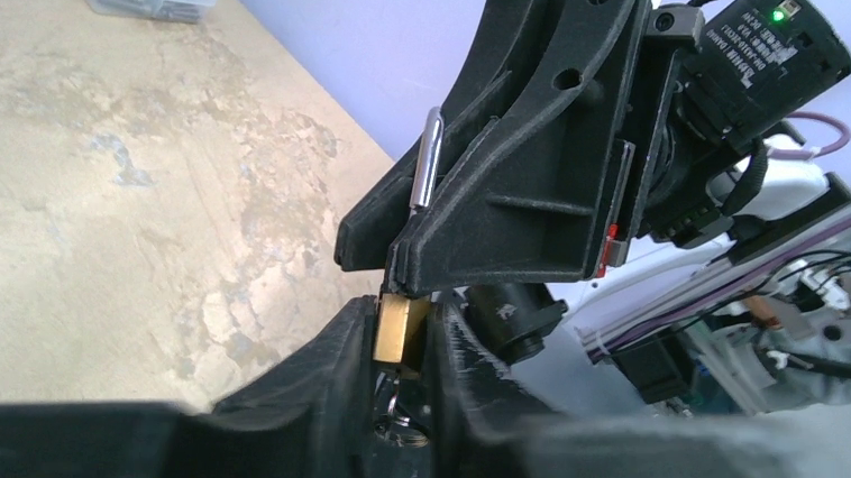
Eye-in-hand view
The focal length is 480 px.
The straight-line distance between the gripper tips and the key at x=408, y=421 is three centimetres.
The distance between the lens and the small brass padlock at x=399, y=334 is twelve centimetres.
